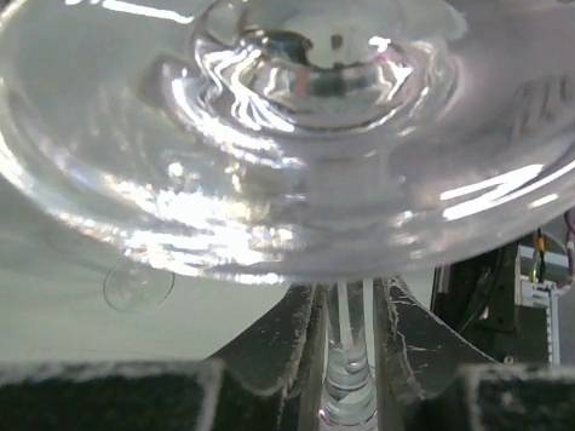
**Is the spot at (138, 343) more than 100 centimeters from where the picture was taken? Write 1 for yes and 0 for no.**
0

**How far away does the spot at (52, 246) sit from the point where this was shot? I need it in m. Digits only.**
0.602

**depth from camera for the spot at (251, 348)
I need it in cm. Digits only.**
8.4

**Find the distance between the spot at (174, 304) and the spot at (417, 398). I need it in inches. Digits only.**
20.9

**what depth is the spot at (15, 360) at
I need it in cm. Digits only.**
52.0

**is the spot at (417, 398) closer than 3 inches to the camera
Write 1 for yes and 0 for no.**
1

